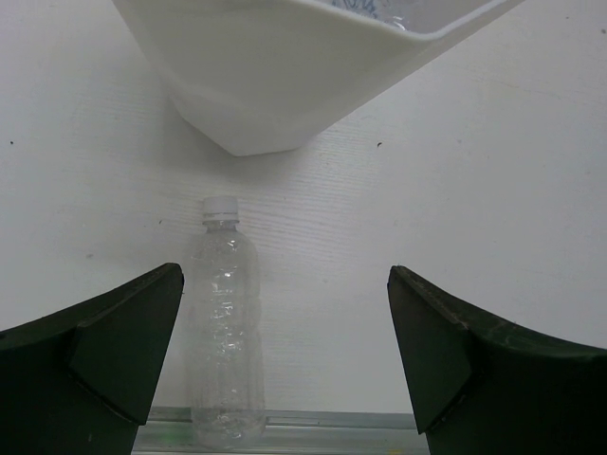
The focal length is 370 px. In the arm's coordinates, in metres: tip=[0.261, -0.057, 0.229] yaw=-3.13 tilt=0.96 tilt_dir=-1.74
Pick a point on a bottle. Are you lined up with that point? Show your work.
Bottle: pixel (224, 340)
Where the gripper would land if lowered vertically: (238, 260)
Error right in the picture ≈ -0.013 m
Error up in the picture ≈ -0.077 m
Picture right, in the arm's axes = (cos(yaw), sin(yaw)) = (cos(-3.13), sin(-3.13)) = (-1.000, -0.012)
Picture up, in the arm's axes = (-sin(yaw), cos(yaw)) = (0.012, -1.000)
Move = error right × picture right + error up × picture up = -0.013 × (-1.000, -0.012) + (-0.077) × (0.012, -1.000) = (0.012, 0.077) m
Target = tip + move = (0.261, -0.057) + (0.012, 0.077) = (0.273, 0.020) m
Length of the move = √(0.012² + 0.077²) = 0.078 m
Lined up (within 0.02 m)? 0.078 ≥ 0.02, so no
